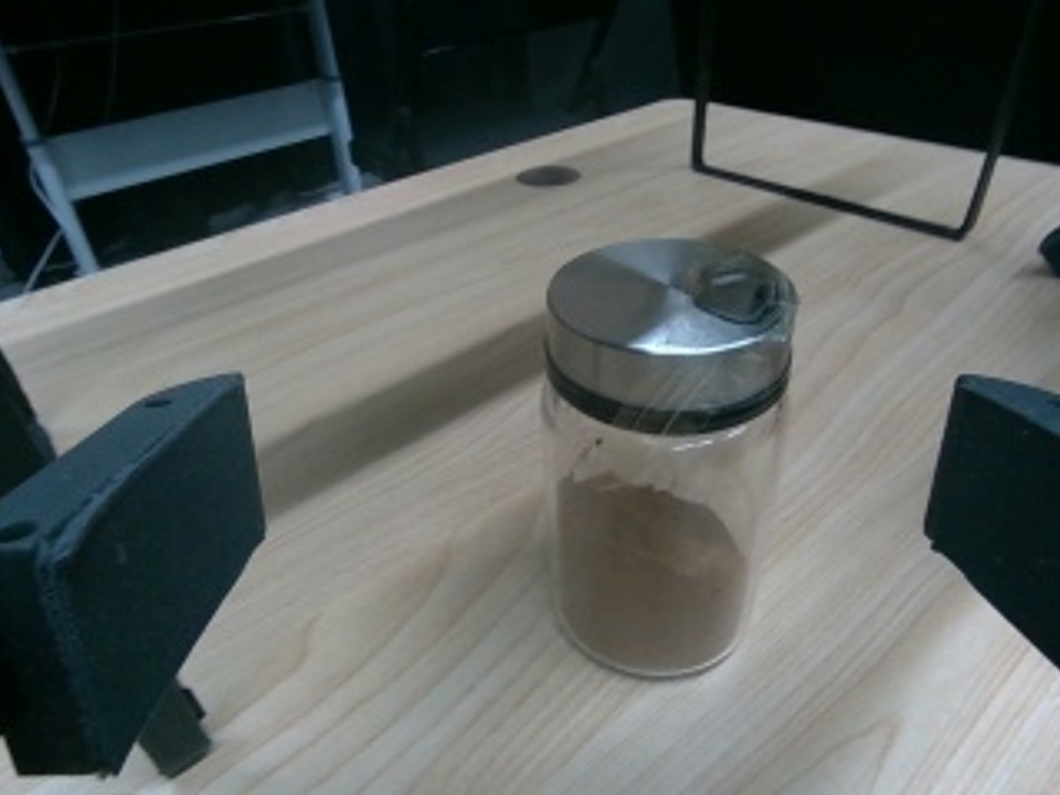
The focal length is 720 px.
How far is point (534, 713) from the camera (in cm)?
24.2
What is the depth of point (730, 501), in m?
0.210
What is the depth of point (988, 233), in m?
0.522
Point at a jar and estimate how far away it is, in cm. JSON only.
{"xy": [617, 428], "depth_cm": 19.8}
